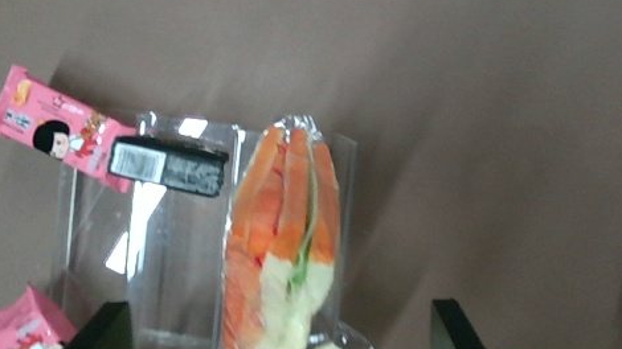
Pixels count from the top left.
| the sandwich at (287, 250) fingertip range (centimeters) | 6.3 |
